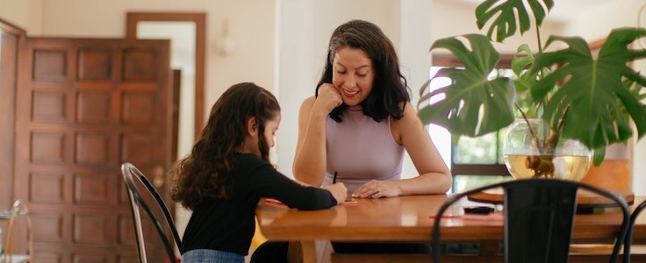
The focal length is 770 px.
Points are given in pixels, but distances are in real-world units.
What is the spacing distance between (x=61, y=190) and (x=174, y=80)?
1564 millimetres

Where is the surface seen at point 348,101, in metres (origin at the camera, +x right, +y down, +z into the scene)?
(0.08, -0.09, 2.38)

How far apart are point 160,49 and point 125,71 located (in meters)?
0.31

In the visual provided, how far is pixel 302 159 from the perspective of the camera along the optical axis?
232 centimetres

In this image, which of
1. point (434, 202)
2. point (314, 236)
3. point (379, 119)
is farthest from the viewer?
point (379, 119)

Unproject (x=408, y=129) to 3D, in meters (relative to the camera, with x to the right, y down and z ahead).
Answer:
(0.27, -0.01, 2.40)

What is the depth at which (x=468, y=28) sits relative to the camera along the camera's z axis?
25.7 ft

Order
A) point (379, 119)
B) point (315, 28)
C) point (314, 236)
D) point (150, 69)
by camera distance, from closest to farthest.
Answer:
point (314, 236) < point (379, 119) < point (315, 28) < point (150, 69)

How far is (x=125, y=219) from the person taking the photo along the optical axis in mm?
5676

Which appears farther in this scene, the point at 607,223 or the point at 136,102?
the point at 136,102

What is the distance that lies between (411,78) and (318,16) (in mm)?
530

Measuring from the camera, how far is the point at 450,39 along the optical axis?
5.55 feet

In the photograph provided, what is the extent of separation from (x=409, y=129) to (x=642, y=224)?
0.89 m

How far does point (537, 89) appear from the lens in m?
1.75

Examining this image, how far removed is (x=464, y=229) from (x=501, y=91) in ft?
1.26

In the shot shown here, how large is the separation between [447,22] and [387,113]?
5.60 metres

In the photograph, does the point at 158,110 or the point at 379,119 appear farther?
the point at 158,110

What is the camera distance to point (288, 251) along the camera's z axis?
223 cm

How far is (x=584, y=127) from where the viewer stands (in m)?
1.62

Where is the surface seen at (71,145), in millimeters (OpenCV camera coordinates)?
(-1864, 107, 5711)

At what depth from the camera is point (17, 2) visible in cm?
553

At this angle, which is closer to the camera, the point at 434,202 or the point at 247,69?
the point at 434,202

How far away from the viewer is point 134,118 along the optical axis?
5.71 meters
